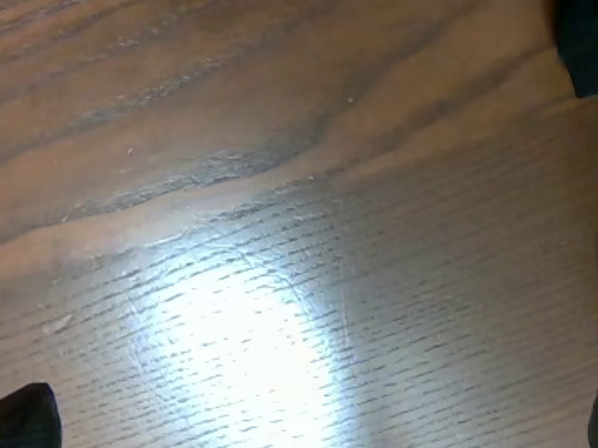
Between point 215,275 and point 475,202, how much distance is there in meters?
0.100

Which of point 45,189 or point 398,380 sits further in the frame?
point 398,380

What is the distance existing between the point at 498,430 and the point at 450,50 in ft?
0.542

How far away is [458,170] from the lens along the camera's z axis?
193mm

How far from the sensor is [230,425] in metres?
0.228

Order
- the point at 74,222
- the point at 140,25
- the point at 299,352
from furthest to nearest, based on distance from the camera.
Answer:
the point at 299,352 > the point at 74,222 > the point at 140,25

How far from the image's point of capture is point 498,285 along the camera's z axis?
0.210 m

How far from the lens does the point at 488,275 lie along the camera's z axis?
20.8 cm

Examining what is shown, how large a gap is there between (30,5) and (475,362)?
0.680 ft

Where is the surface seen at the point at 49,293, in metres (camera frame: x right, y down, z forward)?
(-0.093, 0.026, 0.204)

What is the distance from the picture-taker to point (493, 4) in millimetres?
173

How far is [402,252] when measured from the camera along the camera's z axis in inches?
8.01

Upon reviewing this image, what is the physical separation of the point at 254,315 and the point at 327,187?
0.192ft

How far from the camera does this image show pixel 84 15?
0.559ft

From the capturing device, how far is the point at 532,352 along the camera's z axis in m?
0.222

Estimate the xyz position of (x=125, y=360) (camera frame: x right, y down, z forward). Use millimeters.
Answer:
(-68, 54, 215)

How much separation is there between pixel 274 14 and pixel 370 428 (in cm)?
17.1

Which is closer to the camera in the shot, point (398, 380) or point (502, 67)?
point (502, 67)

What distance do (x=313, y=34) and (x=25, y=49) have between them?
9.1 centimetres

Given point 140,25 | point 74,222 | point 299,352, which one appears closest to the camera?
point 140,25

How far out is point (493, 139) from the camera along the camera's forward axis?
0.189 metres

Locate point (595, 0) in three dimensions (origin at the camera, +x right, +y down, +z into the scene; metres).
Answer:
(0.089, -0.067, 0.158)
